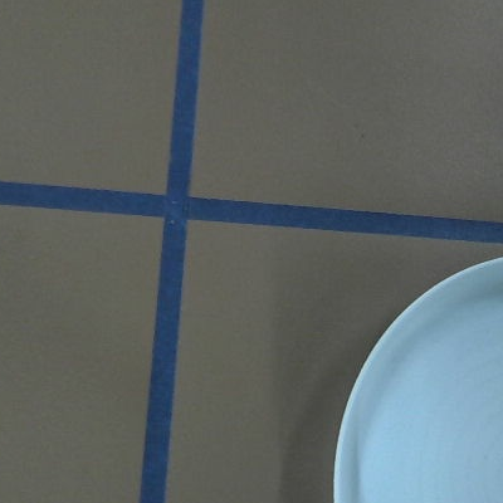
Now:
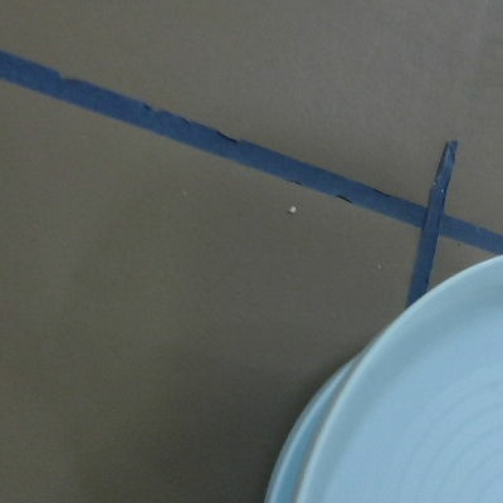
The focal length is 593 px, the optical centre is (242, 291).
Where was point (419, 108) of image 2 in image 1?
out of view
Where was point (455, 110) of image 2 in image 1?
out of view
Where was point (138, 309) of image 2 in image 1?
out of view
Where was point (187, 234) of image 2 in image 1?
out of view
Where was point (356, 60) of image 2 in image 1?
out of view
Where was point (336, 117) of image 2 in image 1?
out of view
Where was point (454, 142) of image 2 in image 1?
out of view
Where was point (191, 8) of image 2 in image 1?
out of view
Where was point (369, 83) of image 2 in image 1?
out of view
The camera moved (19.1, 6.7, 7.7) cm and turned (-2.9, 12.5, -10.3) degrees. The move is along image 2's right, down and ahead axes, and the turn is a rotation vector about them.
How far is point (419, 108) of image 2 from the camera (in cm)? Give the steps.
Same point in image 1: out of view, so can't triangulate
Estimated depth ≈ 27.0 cm
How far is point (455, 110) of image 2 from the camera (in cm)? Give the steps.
Same point in image 1: out of view, so can't triangulate
Estimated depth ≈ 27.7 cm
